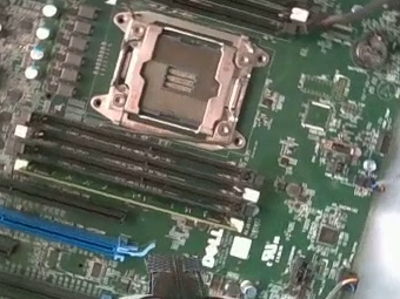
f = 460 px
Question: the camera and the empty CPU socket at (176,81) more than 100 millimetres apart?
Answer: Yes.

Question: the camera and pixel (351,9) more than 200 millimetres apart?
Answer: Yes.

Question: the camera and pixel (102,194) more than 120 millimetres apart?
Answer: Yes.

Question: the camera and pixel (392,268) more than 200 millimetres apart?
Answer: Yes.

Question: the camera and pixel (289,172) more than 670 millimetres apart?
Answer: No.

